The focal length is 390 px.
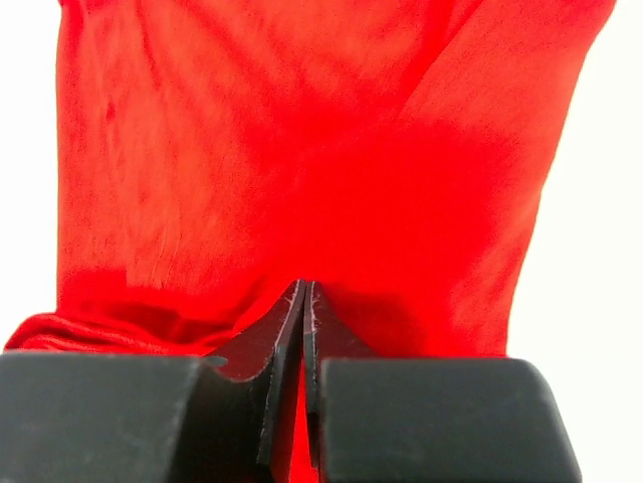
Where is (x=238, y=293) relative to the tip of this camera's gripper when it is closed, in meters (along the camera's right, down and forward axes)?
(-0.027, 0.002, 0.008)

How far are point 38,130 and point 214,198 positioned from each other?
0.11 meters

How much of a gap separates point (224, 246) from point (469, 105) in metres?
0.10

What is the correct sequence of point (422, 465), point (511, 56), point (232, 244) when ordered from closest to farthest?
point (422, 465), point (511, 56), point (232, 244)

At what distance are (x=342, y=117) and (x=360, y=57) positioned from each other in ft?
0.07

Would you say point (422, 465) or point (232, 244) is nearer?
point (422, 465)

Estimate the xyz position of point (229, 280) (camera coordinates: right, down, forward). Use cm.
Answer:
(-3.7, 1.3, 15.6)

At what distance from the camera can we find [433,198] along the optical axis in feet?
0.46

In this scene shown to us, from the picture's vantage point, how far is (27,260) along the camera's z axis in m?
0.20

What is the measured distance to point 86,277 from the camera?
6.79 inches

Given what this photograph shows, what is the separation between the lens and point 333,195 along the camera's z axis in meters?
0.15

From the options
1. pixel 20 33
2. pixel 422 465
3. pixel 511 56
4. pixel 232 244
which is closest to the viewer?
pixel 422 465

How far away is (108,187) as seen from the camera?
169 millimetres

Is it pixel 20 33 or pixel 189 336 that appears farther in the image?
pixel 20 33

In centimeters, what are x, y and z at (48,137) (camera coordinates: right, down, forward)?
(-13.5, -5.4, 19.2)

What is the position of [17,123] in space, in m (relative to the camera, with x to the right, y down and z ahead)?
(-0.153, -0.062, 0.195)

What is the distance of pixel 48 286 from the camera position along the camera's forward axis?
0.661 feet

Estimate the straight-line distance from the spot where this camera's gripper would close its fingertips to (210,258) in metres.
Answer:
0.04

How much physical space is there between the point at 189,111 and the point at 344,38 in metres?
0.07

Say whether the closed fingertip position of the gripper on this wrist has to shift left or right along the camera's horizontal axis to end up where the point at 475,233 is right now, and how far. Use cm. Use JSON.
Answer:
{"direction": "right", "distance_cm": 6.1}

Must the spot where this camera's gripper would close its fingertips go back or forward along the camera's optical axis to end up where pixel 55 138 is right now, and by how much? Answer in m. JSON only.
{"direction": "forward", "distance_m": 0.041}

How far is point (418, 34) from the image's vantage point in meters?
0.14

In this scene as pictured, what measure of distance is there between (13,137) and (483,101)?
0.22 metres

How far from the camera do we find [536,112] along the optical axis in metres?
0.13

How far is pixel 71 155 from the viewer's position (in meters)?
0.17

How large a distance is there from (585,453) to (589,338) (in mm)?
47

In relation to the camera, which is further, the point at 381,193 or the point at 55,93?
the point at 55,93
